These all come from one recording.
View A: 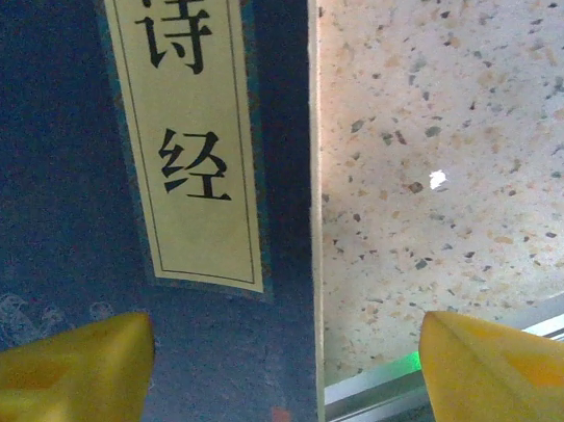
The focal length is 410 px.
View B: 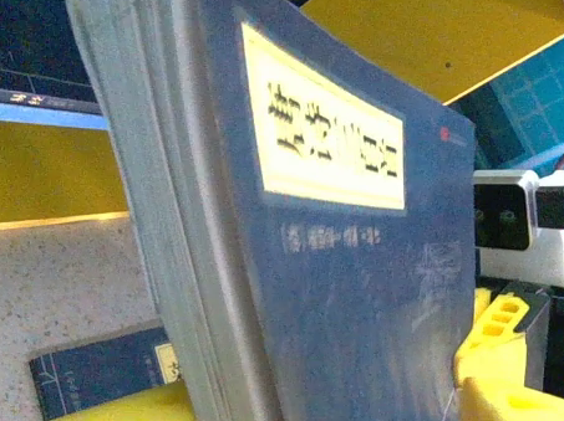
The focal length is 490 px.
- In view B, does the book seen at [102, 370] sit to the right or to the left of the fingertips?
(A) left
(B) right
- A
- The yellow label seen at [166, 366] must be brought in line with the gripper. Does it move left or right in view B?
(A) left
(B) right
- B
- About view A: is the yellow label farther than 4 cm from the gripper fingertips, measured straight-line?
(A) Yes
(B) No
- A
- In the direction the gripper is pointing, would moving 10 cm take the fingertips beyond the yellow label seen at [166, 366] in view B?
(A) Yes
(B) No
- B
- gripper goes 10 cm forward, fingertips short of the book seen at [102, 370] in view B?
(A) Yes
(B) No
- A
